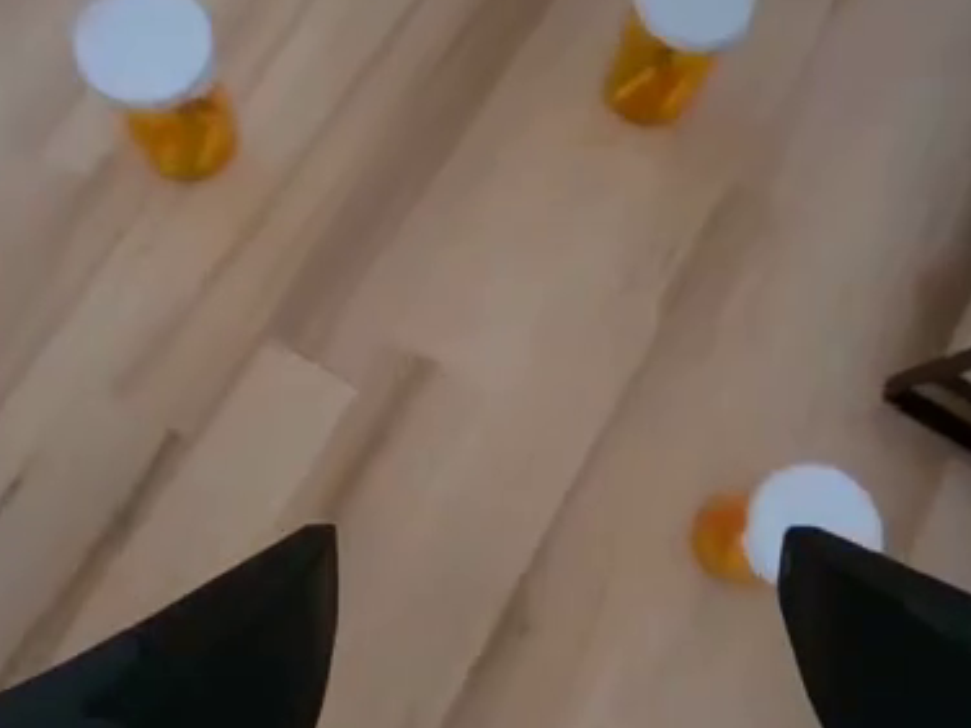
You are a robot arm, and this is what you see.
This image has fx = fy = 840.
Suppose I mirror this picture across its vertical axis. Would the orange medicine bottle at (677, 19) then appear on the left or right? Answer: left
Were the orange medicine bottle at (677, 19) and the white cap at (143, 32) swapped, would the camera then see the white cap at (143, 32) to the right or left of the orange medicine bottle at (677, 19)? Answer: right
